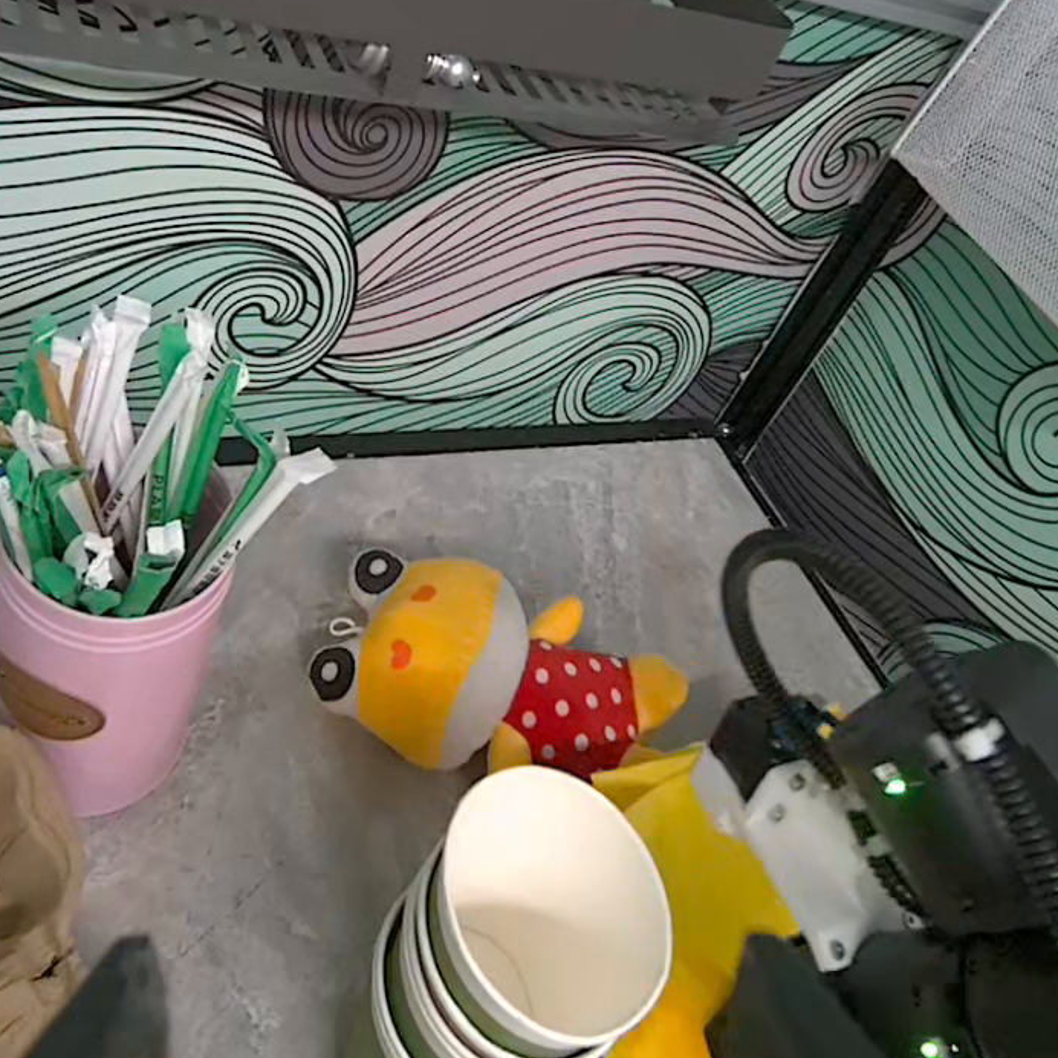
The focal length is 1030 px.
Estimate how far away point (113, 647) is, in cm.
42.9
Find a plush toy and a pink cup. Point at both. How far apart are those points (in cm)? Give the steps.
Plush toy: at (454, 681), depth: about 56.0 cm
Pink cup: at (97, 681), depth: about 44.2 cm
Offset across the image: about 15.8 cm
Depth offset = 56.0 - 44.2 = 11.8 cm
Straight-line distance = sqrt(offset across the image^2 + depth offset^2) = sqrt(15.8^2 + 11.8^2) = 19.7 cm
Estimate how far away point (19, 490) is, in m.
0.378
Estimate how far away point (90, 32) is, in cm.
36.5
